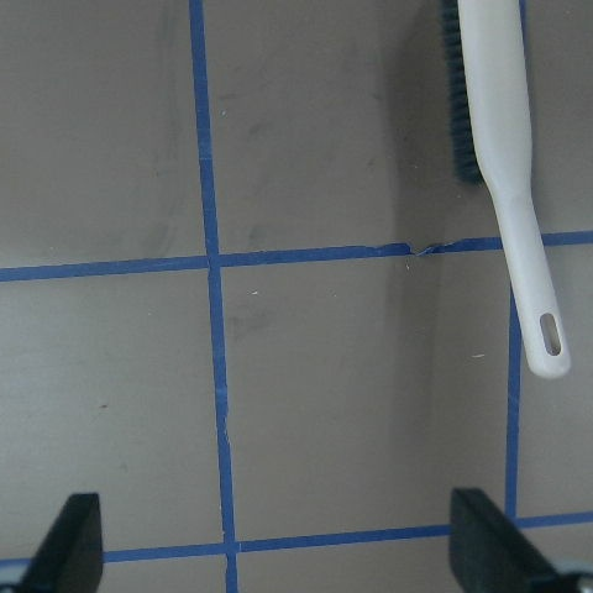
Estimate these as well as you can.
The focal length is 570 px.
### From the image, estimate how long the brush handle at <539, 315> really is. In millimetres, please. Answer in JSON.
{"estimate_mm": 122}

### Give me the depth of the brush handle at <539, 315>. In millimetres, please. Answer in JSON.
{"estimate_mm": 370}

